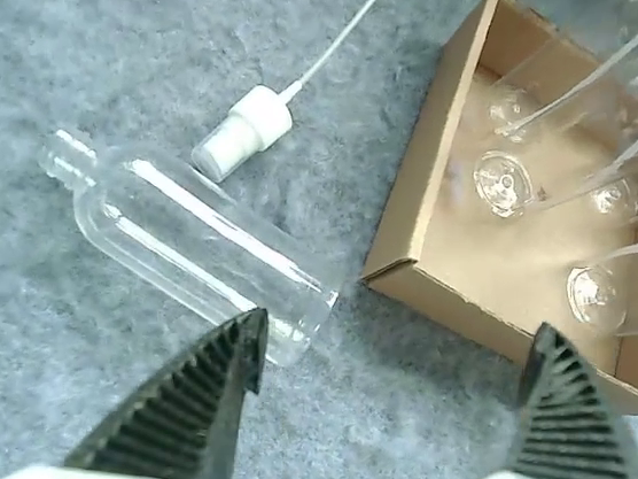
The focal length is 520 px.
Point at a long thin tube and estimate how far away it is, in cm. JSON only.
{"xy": [296, 86], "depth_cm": 23.4}
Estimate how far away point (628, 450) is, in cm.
7.9
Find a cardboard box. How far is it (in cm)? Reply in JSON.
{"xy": [488, 279], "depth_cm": 25.0}
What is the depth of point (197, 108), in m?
0.22
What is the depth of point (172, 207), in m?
0.21
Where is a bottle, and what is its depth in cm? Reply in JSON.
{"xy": [146, 209], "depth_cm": 20.5}
